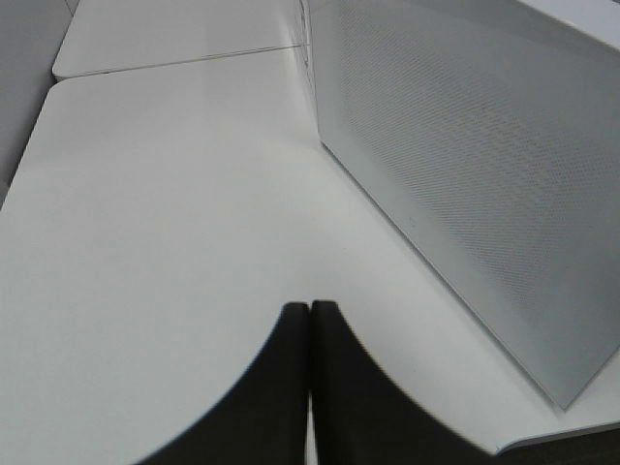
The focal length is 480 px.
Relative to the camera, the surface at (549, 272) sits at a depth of 29 centimetres.
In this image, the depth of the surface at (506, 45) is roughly 25 centimetres.
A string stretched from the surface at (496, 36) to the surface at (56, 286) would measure 42 centimetres.
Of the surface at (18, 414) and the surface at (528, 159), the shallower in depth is the surface at (528, 159).
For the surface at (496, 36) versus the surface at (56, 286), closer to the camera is the surface at (496, 36).
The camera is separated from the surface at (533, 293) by 31 centimetres.
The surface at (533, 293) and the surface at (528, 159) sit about 10 centimetres from each other.
